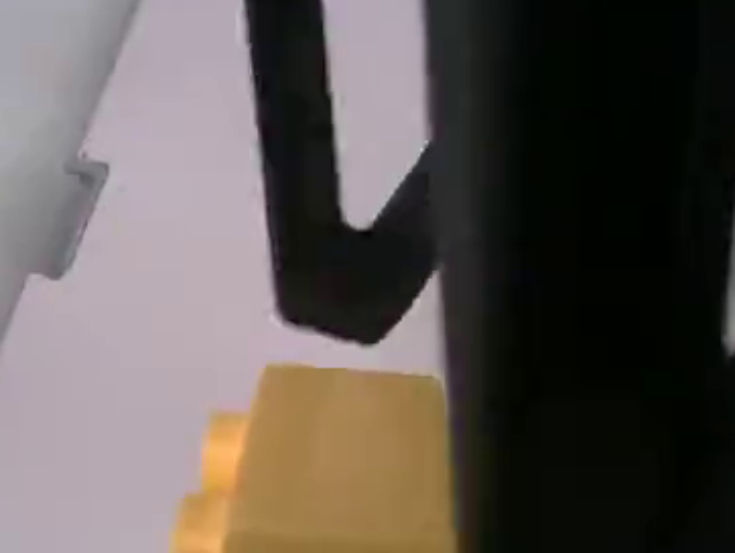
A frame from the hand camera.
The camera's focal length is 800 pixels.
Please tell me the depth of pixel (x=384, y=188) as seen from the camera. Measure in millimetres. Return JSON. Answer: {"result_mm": 316}
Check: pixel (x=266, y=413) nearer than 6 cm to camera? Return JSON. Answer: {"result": false}
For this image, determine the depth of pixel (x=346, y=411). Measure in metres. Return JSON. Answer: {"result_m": 0.073}
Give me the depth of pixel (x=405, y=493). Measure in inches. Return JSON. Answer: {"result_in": 2.4}
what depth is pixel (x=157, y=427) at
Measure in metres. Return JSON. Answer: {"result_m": 0.331}
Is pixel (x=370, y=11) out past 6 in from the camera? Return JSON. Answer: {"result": true}
